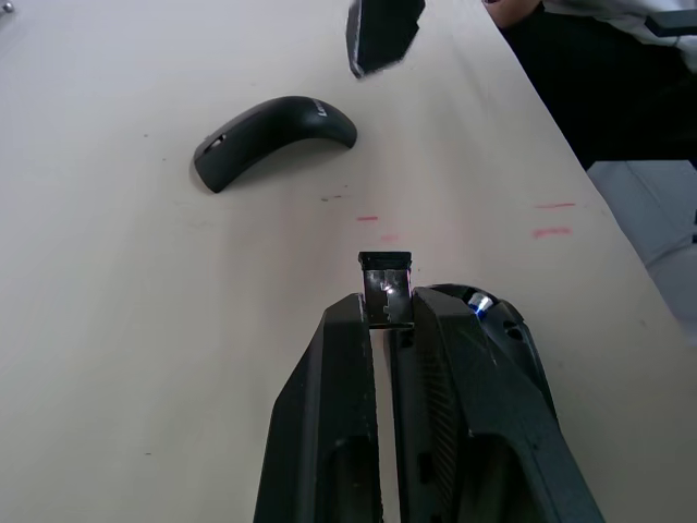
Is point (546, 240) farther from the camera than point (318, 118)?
no

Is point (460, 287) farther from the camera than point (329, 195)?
no

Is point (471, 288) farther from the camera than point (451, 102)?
no

